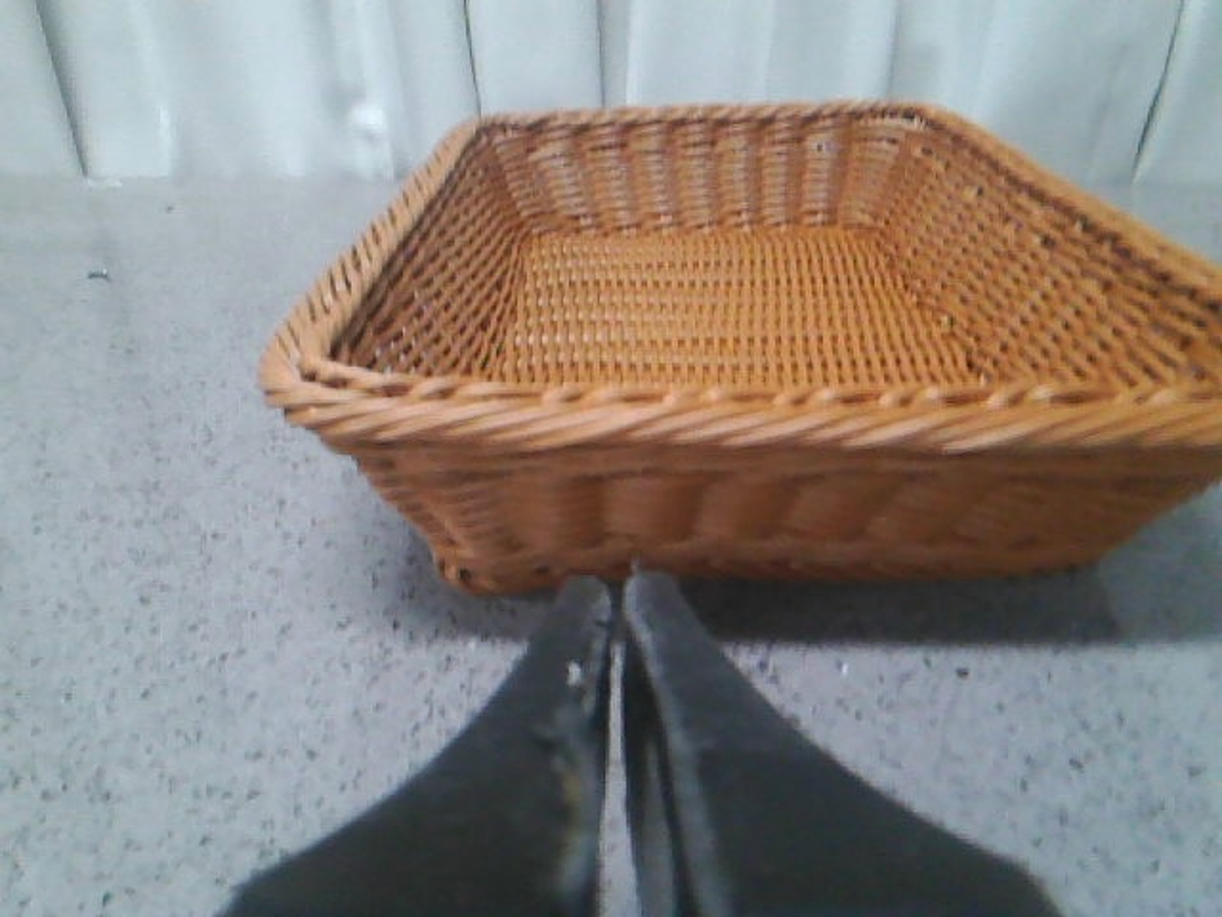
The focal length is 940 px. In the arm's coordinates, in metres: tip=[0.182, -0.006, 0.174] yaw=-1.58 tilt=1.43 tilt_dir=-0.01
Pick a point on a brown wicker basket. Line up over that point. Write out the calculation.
Brown wicker basket: at (764, 432)
Going straight down, the gripper lands: below the picture
Offset right in the picture ≈ 0.031 m
Offset up in the picture ≈ 0.074 m
Picture right, in the arm's axes = (cos(yaw), sin(yaw)) = (cos(-1.58), sin(-1.58)) = (-0.009, -1.000)
Picture up, in the arm's axes = (-sin(yaw), cos(yaw)) = (1.000, -0.009)
Move = offset right × picture right + offset up × picture up = 0.031 × (-0.009, -1.000) + 0.074 × (1.000, -0.009) = (0.074, -0.032) m
Goal = tip + move = (0.182, -0.006) + (0.074, -0.032) = (0.256, -0.038) m
Distance to move = √(0.074² + (-0.032)²) = 0.081 m
Lined up before the move (within 0.02 m)? 0.081 ≥ 0.02, so no
